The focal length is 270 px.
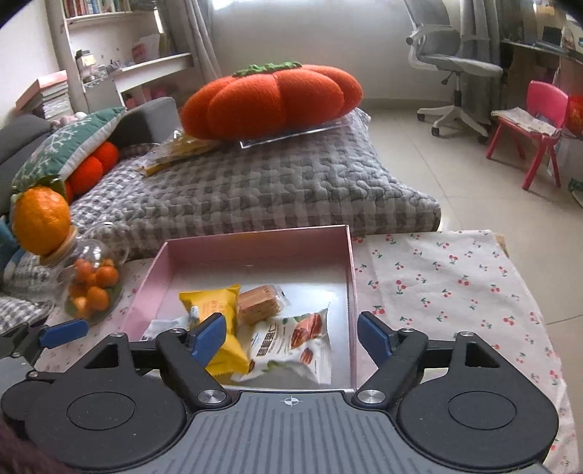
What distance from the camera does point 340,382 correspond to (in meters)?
0.223

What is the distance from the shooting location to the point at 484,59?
3.686 ft

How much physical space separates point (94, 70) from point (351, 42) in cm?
168.0

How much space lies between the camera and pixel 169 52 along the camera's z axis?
4.924ft

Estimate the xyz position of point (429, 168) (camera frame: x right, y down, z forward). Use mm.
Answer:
(627, -382, 1087)

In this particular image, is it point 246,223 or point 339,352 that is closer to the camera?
point 339,352

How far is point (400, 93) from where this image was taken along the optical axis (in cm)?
169.4

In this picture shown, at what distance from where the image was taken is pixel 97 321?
32.6 centimetres

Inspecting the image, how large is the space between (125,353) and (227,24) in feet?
7.188

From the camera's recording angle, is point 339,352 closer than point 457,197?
Yes

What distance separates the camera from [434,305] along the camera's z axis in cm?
26.3

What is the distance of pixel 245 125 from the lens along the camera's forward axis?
405 millimetres

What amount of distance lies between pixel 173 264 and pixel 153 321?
4.12 inches

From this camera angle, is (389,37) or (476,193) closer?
(476,193)

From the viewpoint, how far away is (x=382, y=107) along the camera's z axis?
5.874 feet

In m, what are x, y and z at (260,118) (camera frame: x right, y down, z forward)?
(-0.050, -0.211, 0.393)

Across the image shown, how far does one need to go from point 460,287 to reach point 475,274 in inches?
1.23

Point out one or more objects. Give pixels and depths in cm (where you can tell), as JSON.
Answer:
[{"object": "pink box", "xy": [350, 262], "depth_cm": 27.5}, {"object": "cloth", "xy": [456, 284], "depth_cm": 27.3}, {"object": "yellow packet", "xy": [215, 306]}, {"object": "white-green nut packet", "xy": [292, 346], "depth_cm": 22.2}, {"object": "brown wafer block", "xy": [259, 303], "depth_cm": 27.0}]
